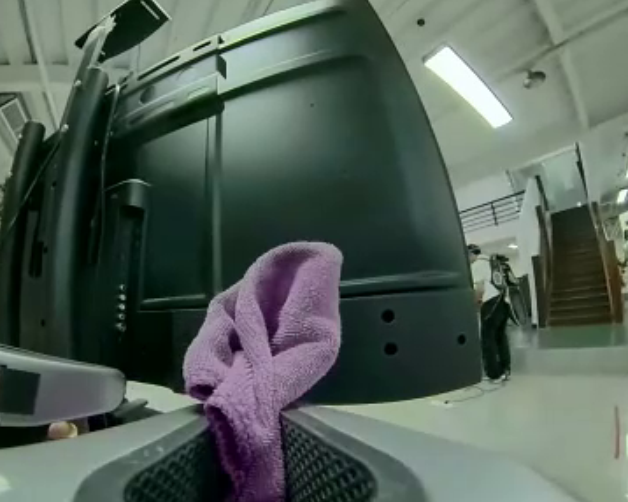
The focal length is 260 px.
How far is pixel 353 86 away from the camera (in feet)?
1.114

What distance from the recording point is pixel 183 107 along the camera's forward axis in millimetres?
277

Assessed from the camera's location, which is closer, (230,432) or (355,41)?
(230,432)

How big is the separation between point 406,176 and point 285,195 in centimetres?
14.1

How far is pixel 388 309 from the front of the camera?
0.249 meters

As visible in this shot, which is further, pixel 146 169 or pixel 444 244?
pixel 146 169

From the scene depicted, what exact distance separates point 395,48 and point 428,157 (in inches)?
8.35

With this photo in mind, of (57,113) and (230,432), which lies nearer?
(230,432)

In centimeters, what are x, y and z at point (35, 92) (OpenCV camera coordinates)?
(-212.2, -135.2, 122.7)

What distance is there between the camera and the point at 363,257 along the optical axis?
284mm

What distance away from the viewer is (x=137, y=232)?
13.52 inches

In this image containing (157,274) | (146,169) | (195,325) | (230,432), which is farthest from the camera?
(146,169)

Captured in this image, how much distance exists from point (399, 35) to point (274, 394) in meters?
2.315

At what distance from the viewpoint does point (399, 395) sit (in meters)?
0.226

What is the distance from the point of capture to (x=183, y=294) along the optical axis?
0.309m

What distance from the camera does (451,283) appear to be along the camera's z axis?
0.267 m

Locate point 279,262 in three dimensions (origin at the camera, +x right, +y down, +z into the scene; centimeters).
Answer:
(-1.6, 0.5, 12.5)

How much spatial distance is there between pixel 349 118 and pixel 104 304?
1.392 ft

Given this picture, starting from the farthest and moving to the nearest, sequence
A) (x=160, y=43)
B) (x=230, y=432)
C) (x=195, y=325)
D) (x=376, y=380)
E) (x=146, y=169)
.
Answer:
1. (x=160, y=43)
2. (x=146, y=169)
3. (x=195, y=325)
4. (x=376, y=380)
5. (x=230, y=432)

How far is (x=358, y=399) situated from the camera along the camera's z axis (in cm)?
22.9

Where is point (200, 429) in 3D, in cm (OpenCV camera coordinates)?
(-3.6, 6.1, 7.3)

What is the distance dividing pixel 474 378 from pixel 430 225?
0.536ft

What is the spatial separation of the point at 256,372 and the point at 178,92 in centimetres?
35.0
